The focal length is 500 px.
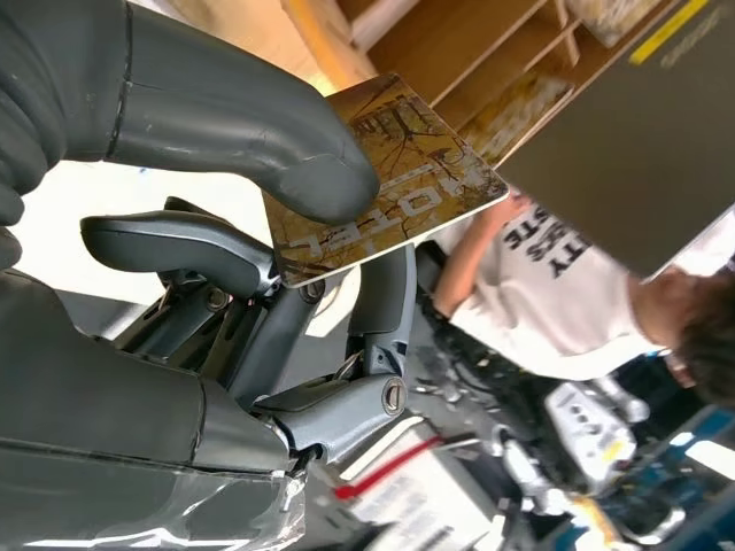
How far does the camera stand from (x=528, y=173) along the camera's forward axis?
1.345 ft

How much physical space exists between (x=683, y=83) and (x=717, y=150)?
0.068 metres

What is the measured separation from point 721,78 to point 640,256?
151 mm

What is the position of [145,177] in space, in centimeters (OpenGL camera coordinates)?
(-14.6, 6.5, -32.4)

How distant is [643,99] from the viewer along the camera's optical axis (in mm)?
385

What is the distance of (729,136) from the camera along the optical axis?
341 mm

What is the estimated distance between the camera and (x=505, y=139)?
24.6cm

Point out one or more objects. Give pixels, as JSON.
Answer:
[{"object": "card", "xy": [388, 177]}]

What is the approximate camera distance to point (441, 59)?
25.1 cm

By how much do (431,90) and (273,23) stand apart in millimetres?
124

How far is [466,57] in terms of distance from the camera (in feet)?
0.809

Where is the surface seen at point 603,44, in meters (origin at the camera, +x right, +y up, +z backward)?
(0.128, 0.126, -0.269)

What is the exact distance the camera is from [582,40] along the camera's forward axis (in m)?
0.275

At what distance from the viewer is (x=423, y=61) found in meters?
0.254

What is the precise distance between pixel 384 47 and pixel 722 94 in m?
0.262
